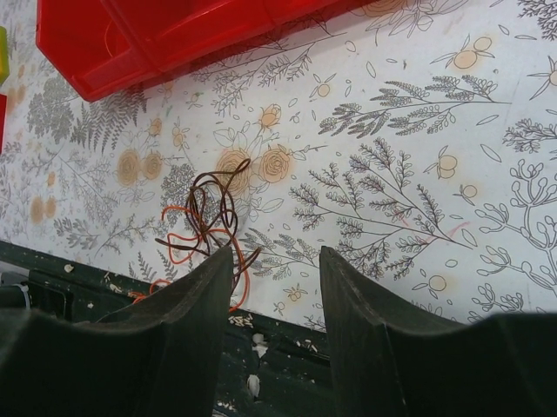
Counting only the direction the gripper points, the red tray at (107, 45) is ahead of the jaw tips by 29.7 centimeters.
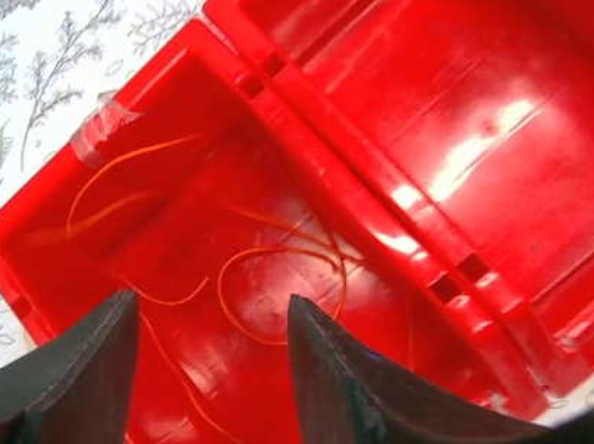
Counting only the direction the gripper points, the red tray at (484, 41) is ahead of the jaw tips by 13.9 centimeters.
